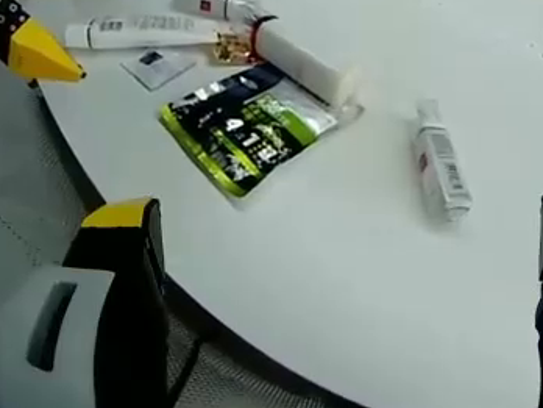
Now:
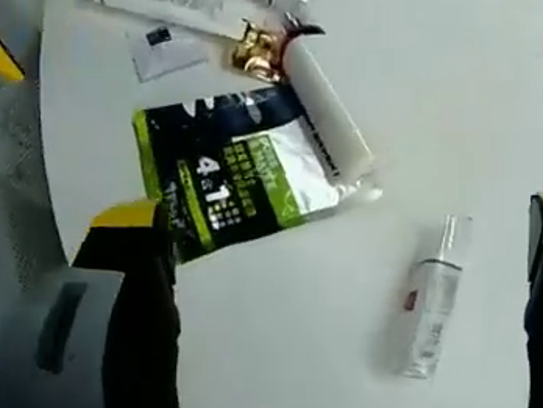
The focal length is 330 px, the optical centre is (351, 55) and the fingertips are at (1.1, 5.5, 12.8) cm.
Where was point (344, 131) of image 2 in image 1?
[323, 70]
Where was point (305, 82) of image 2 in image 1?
[279, 52]
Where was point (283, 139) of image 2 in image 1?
[280, 93]
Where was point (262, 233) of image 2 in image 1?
[294, 153]
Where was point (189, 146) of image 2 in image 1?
[214, 116]
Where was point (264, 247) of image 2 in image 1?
[299, 162]
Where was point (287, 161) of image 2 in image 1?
[290, 105]
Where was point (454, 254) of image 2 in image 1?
[434, 121]
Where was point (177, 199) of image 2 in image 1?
[221, 154]
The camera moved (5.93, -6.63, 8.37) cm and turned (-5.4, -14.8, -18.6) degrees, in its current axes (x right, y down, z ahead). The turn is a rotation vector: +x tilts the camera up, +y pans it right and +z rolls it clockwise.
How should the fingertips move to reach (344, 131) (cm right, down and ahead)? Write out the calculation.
In image 1: (323, 70)
Lens distortion: small
Without the rotation = (323, 70) rotated by (5.4, 14.8, 18.6) degrees = (409, 43)
Parallax in y = 43 - 131 = -88 px
Pixels from centre = 43 - 55 = -12 px
Depth = (focal length * move down - pixels from centre * move ahead) / parallax = (330 * (-6.63) - (-12) * 8.37) / (-88) = (-2187.9 - (-100.44)) / (-88) = -2087.46 / (-88) = 23.7 cm
Right of the camera = (x - centre x) * depth / focal length = (344 - 351) * 23.7 / 330 = -0.5 cm
Down from the camera = (y - centre y) * depth / focal length = (131 - 55) * 23.7 / 330 = 5.5 cm
From the fingertips = (right, down, depth) - fingertips = (-0.5, 5.5, 23.7) - (1.1, 5.5, 12.8) = (-1.6, 0.0, 10.9) cm
Would the fingertips close on that exact spot? no
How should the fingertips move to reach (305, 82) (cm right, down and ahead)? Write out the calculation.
In image 1: (279, 52)
Lens distortion: small
Without the rotation = (279, 52) rotated by (5.4, 14.8, 18.6) degrees = (373, 13)
Parallax in y = 13 - 82 = -69 px
Pixels from centre = 13 - 55 = -42 px
Depth = (focal length * move down - pixels from centre * move ahead) / parallax = (330 * (-6.63) - (-42) * 8.37) / (-69) = (-2187.9 - (-351.54)) / (-69) = -1836.36 / (-69) = 26.6 cm
Right of the camera = (x - centre x) * depth / focal length = (305 - 351) * 26.6 / 330 = -3.7 cm
Down from the camera = (y - centre y) * depth / focal length = (82 - 55) * 26.6 / 330 = 2.2 cm
From the fingertips = (right, down, depth) - fingertips = (-3.7, 2.2, 26.6) - (1.1, 5.5, 12.8) = (-4.8, -3.3, 13.8) cm
Would the fingertips close on that exact spot? no
